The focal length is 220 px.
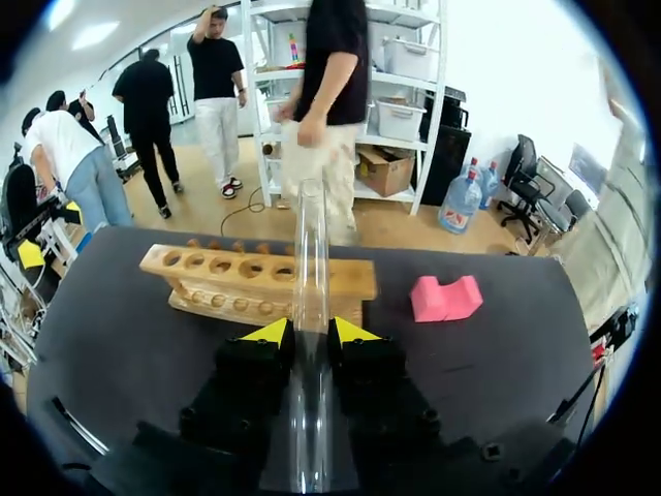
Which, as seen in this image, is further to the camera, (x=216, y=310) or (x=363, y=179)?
(x=363, y=179)

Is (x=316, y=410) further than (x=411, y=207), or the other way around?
(x=411, y=207)

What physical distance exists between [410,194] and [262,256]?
155.0 cm

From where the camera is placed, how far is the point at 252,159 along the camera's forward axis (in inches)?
92.60

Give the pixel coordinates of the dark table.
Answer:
[115,340]

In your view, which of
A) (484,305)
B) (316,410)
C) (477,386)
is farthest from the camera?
(484,305)

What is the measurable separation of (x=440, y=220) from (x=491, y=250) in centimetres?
50.3

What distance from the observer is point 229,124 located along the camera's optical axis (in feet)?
4.895

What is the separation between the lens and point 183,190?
1946mm

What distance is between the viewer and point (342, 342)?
8.2 cm

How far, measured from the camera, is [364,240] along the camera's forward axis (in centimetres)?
139.6

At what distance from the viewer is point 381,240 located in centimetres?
139.3

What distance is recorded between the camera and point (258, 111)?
1162 millimetres

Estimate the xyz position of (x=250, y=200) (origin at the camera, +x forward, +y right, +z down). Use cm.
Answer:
(174.6, -55.7, -33.3)

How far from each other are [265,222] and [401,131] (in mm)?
1107

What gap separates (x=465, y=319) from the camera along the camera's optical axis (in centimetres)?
22.2

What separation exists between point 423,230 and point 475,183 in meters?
0.537

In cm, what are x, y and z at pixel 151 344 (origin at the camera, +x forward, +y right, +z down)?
(19.2, -20.9, 13.1)
